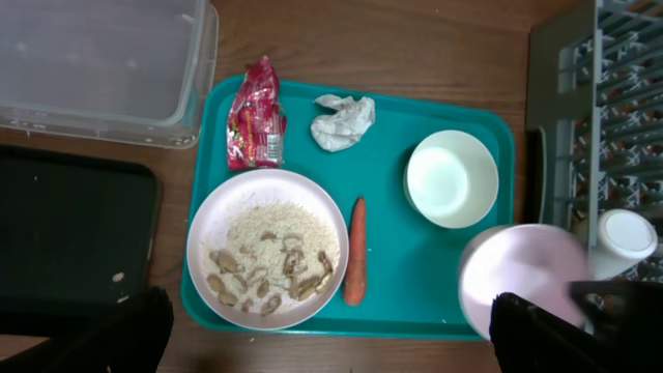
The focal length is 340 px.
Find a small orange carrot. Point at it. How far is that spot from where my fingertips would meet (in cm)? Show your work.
Where the fingertips would meet: pixel (329, 306), depth ≈ 9.5 cm
Small orange carrot: pixel (355, 266), depth ≈ 40.0 cm
Ahead = object depth - fingertip depth = 40.0 - 9.5 = 30.5 cm
Right of the fingertips ≈ 2.8 cm
Down from the fingertips ≈ 6.0 cm
Distance = √(ahead² + right² + down²) = √(30.5² + 2.8² + 6.0²) = 31.2 cm
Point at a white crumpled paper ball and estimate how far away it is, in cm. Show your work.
Pixel: (342, 121)
Opposite edges: (313, 122), (371, 125)
Apparent span = √((371 - 313)² + (125 - 122)²) = 58 px
Actual span ≈ 6.9 cm
Depth = focal length · actual span / apparent span = 340 · 6.9 / 58 = 40.4 cm
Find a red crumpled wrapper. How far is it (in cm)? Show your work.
Pixel: (256, 114)
Opposite edges: (253, 65), (258, 167)
Apparent span = √((258 - 253)² + (167 - 65)²) = 102 px
Actual span ≈ 11.7 cm
Depth = focal length · actual span / apparent span = 340 · 11.7 / 102 = 39.0 cm
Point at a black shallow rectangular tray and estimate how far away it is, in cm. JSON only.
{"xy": [73, 238], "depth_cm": 37.6}
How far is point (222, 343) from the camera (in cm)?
39.5
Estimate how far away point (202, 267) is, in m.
0.389
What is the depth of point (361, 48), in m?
0.455
